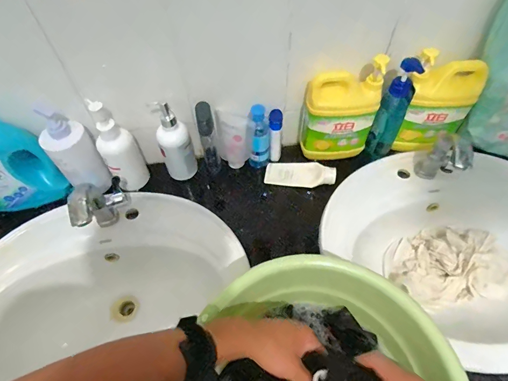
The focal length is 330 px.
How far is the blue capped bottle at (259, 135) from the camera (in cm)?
71.0
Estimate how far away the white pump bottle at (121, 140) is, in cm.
66.1
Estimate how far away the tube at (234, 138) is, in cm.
72.4
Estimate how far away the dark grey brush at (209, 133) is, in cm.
69.4
